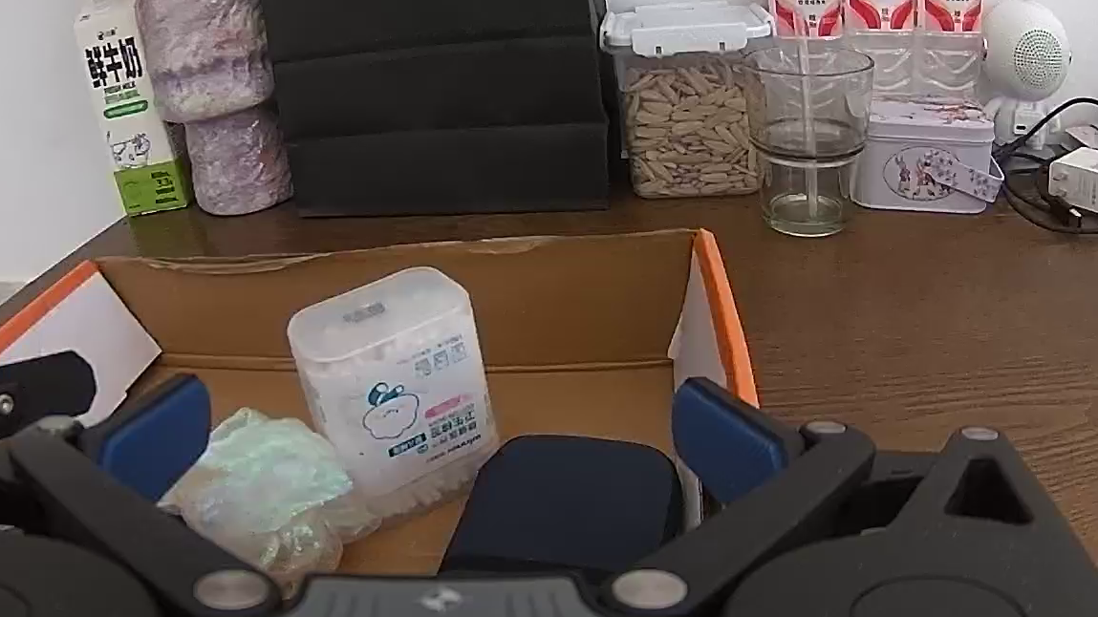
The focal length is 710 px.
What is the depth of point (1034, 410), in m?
0.221
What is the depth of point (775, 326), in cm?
33.0
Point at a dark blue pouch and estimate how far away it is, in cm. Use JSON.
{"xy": [568, 499], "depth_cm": 21.4}
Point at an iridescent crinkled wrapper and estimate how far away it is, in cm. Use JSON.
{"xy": [262, 479], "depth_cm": 21.2}
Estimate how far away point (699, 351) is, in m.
0.254
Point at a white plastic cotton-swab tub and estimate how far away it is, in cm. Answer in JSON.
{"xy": [396, 374], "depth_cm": 23.3}
